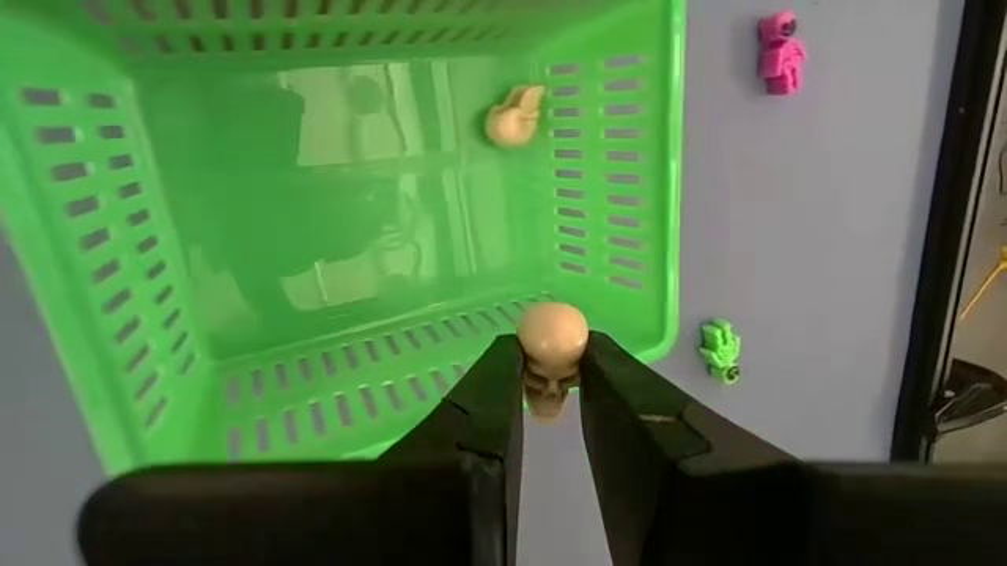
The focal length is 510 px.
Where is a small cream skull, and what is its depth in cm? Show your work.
Position in the image: (551, 349)
Opposite edges: (553, 302), (553, 417)
Span in the image = 417 - 302 = 115 px
True span ≈ 2.4 cm
Distance = focal length × true span / span in the image = 510 × 2.4 / 115 = 10.6 cm
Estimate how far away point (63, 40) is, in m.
0.101
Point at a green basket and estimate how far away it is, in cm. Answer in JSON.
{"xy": [191, 395], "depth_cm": 13.7}
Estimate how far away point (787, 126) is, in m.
0.248
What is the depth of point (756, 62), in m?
0.230
